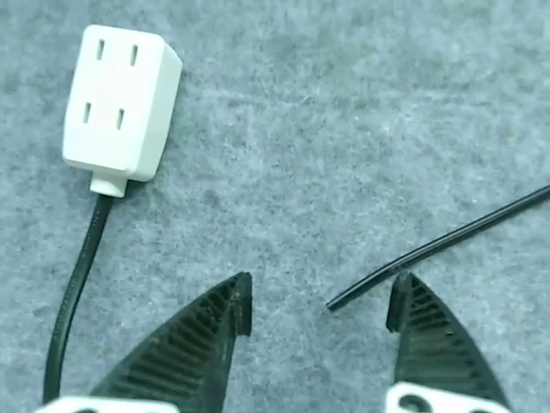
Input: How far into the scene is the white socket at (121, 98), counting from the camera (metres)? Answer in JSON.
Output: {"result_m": 0.132}
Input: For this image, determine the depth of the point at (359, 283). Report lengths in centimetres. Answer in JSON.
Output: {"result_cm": 13.0}
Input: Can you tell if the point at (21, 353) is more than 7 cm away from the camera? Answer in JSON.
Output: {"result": true}
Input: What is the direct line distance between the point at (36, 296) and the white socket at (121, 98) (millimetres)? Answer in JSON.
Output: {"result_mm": 78}
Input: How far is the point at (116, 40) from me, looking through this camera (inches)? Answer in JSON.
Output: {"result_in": 5.2}
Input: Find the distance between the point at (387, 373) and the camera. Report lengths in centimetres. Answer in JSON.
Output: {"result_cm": 12.8}
